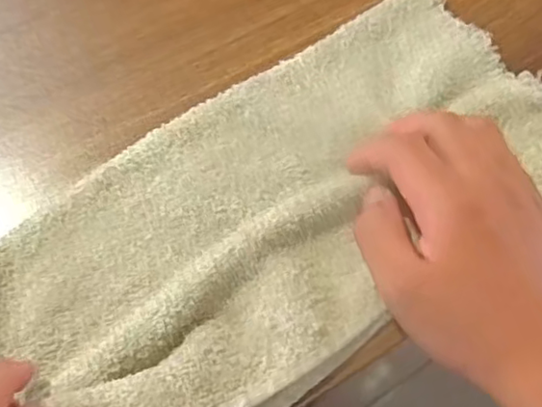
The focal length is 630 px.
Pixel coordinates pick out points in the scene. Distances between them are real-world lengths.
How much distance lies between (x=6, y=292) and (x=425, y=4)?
295mm

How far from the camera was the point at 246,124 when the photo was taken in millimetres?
342

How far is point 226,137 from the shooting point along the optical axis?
13.29 inches

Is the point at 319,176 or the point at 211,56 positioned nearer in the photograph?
the point at 319,176

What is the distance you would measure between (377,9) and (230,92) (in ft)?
0.371

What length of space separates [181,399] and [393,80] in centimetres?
21.3

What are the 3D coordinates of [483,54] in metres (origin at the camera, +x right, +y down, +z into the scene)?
(0.129, -0.090, 0.377)

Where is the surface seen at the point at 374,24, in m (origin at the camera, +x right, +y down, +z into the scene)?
(0.063, -0.109, 0.384)

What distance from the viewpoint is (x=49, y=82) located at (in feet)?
1.193

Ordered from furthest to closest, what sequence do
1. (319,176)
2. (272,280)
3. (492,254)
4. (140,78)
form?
(140,78), (319,176), (272,280), (492,254)

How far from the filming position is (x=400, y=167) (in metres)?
0.292

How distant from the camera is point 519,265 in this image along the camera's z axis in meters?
0.267

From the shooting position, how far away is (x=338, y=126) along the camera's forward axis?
346 mm

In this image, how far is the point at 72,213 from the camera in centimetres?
30.9

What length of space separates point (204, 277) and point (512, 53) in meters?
0.240

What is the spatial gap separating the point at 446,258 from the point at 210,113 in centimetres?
15.1

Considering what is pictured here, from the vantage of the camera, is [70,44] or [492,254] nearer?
[492,254]

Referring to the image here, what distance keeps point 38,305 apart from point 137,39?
0.174 meters

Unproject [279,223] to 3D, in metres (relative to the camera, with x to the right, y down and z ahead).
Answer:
(0.004, 0.009, 0.302)

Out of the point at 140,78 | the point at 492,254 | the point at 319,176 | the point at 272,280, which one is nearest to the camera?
the point at 492,254

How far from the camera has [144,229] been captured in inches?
12.16

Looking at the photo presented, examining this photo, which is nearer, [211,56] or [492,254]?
[492,254]

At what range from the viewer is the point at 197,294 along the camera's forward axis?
0.284 meters
